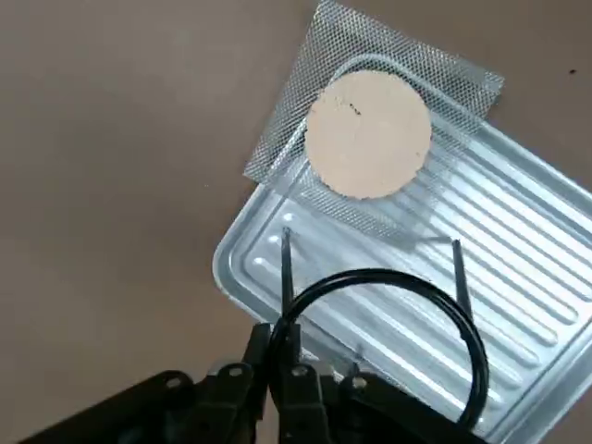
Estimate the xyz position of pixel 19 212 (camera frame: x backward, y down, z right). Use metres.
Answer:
(-0.293, -0.012, -0.228)

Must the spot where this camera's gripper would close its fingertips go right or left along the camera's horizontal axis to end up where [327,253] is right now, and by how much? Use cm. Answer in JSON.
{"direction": "right", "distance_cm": 3.0}

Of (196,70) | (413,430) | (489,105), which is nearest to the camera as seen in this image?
(413,430)

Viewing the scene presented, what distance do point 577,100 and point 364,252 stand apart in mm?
170

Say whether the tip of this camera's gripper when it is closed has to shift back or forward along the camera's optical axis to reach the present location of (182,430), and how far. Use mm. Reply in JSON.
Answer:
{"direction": "back", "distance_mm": 79}

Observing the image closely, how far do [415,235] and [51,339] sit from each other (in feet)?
1.008

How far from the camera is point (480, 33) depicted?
23.7 cm

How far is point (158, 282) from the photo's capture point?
28.2 cm

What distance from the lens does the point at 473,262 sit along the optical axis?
24.8cm

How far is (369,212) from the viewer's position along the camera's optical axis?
25.3 cm

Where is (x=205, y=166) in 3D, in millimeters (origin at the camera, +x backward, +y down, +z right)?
(-269, -45, -69)

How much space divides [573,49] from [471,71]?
0.064 metres

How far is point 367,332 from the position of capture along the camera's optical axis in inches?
10.31

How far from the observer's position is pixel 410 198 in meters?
0.249

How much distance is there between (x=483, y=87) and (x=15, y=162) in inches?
14.15

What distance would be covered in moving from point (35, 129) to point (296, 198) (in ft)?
0.714

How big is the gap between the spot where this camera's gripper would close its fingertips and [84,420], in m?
0.082

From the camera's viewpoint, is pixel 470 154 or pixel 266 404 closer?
pixel 470 154

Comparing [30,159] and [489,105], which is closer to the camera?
[489,105]

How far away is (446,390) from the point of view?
258 millimetres

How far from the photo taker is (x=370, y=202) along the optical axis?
9.90 inches

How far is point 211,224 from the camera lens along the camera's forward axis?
0.272 meters

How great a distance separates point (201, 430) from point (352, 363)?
20.5 centimetres

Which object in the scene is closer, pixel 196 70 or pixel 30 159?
pixel 196 70

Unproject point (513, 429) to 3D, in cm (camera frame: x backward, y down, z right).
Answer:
(-25.1, 14.3, 15.3)

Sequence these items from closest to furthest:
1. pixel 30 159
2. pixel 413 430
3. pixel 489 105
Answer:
1. pixel 413 430
2. pixel 489 105
3. pixel 30 159

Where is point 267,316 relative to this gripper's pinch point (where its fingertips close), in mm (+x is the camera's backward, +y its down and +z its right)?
(-107, 15, -14)
